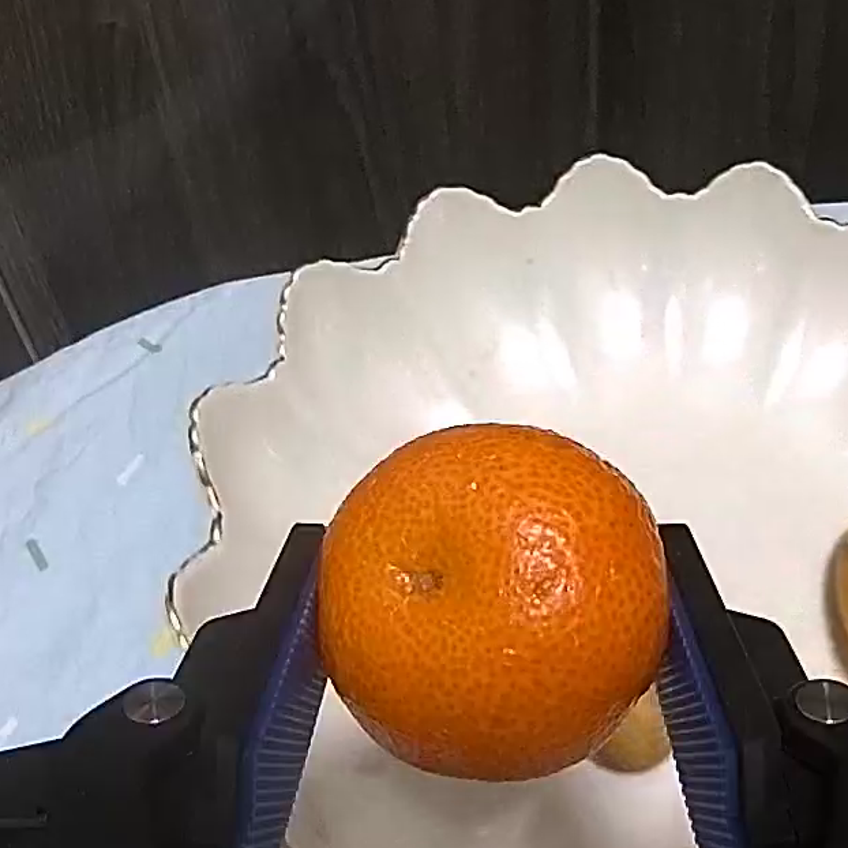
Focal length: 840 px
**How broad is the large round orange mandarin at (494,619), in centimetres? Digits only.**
4.1

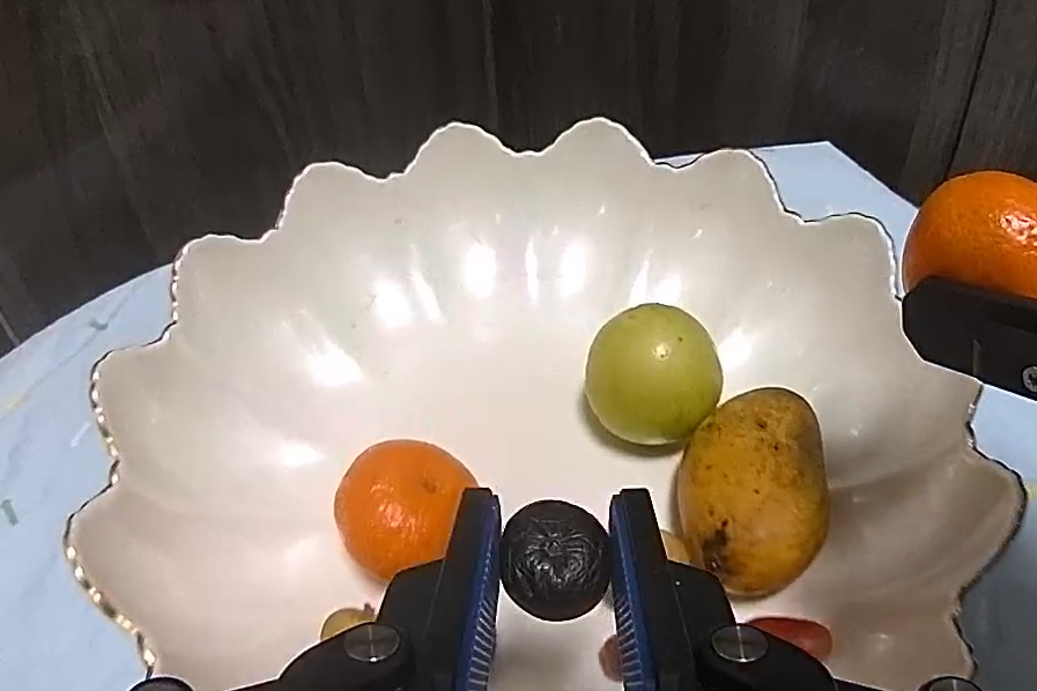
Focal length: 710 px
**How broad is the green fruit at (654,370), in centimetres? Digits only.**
4.5

